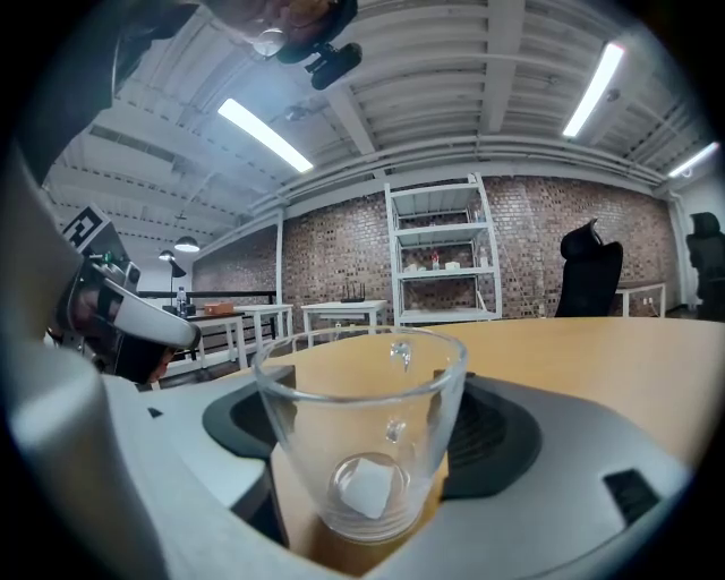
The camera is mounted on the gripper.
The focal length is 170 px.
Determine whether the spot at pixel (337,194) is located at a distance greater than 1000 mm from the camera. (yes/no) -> yes
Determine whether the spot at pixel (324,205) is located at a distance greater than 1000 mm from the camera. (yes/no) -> yes
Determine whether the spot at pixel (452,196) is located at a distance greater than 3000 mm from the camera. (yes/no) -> no
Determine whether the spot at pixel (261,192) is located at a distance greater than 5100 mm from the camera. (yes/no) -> no
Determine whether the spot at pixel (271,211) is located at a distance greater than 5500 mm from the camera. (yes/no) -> no
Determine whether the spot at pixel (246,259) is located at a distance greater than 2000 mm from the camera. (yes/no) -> yes
